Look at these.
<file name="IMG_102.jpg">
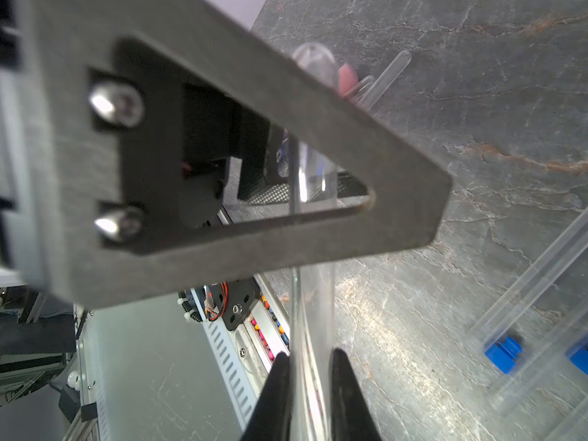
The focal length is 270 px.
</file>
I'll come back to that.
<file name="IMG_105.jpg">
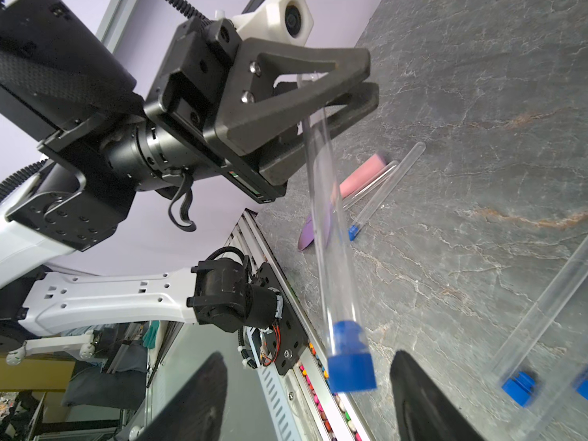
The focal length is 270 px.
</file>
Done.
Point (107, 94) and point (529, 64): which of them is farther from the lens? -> Point (529, 64)
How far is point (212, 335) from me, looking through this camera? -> 61.6 cm
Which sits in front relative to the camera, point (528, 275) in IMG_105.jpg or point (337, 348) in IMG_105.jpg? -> Point (337, 348) in IMG_105.jpg
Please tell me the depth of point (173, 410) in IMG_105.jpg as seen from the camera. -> 7.0 cm
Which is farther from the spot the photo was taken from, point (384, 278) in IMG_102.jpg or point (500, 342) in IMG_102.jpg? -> Point (384, 278) in IMG_102.jpg
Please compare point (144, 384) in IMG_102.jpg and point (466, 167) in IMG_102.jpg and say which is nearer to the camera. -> Point (466, 167) in IMG_102.jpg
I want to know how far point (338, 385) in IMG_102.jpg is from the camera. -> 7.3 cm
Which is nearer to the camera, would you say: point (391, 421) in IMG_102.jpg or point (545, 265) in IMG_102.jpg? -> Point (545, 265) in IMG_102.jpg
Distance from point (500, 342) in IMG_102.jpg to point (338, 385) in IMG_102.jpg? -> 17.9 cm
